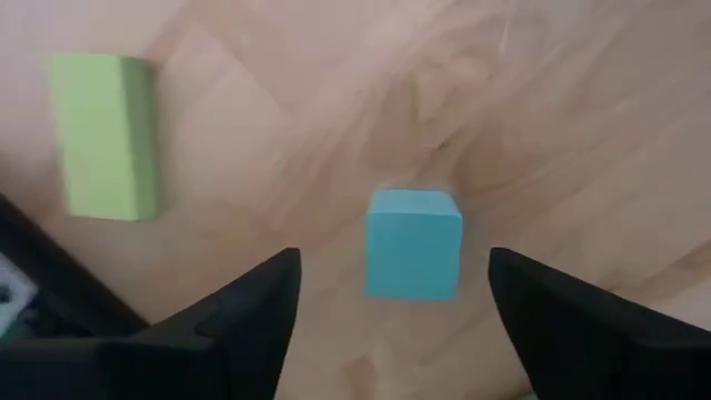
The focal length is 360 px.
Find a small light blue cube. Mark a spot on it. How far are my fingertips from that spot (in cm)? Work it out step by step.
Where the fingertips would meet: pixel (391, 266), depth ≈ 11.0 cm
Small light blue cube: pixel (413, 243), depth ≈ 11.3 cm
Ahead = object depth - fingertip depth = 11.3 - 11.0 = 0.3 cm
Right of the fingertips ≈ 0.7 cm
Down from the fingertips ≈ -0.6 cm
Total distance = √(ahead² + right² + down²) = √(0.3² + 0.7² + (-0.6)²) = 1.0 cm
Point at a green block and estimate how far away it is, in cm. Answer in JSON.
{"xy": [102, 136], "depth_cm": 13.1}
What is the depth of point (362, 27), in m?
0.127
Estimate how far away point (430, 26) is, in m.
0.125
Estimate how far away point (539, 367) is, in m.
0.079
